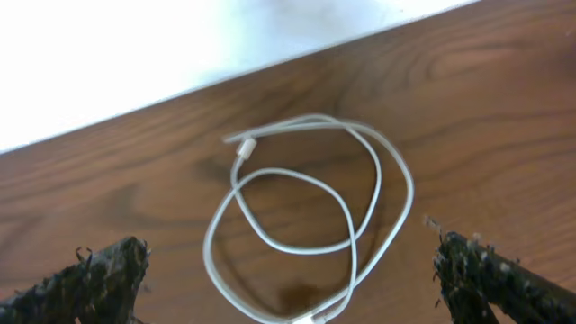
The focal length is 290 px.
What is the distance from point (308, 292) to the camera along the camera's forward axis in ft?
0.66

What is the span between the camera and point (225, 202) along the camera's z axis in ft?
0.74

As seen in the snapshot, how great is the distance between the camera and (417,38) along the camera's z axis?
0.890 ft

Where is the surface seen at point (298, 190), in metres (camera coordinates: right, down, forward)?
(0.010, 0.023, 0.226)

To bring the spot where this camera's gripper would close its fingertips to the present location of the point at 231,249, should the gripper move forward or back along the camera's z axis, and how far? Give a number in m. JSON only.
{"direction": "forward", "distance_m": 0.118}

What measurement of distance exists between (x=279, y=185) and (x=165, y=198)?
90 mm

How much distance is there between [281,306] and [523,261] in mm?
174

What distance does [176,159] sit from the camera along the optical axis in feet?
0.78

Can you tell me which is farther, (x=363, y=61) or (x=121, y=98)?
(x=363, y=61)

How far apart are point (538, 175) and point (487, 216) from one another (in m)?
0.06

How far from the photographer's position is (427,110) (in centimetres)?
24.6

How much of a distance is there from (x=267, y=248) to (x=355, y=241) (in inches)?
2.51

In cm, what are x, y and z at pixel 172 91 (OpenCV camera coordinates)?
(-9.6, -5.9, 24.8)

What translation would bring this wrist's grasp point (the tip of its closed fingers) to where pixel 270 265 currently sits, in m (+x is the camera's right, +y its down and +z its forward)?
(-0.010, 0.040, 0.114)

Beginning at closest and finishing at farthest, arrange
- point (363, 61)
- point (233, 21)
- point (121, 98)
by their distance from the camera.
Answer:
point (233, 21) < point (121, 98) < point (363, 61)

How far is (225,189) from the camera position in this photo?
0.23m

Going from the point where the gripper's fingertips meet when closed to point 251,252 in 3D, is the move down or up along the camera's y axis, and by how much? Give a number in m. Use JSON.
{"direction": "down", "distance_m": 0.032}

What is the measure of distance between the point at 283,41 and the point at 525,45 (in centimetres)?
22.3

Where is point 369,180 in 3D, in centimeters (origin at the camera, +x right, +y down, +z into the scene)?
(6.6, 1.5, 22.8)

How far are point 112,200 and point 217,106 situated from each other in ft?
0.37

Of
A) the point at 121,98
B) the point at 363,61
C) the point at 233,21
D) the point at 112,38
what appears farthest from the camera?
the point at 363,61

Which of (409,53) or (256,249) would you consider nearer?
(256,249)

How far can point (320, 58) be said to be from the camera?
0.27 metres

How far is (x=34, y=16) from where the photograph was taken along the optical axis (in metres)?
0.16

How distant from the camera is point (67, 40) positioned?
17.5 cm

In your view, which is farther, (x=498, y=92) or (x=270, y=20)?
(x=498, y=92)

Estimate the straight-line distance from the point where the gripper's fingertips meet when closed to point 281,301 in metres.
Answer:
0.12
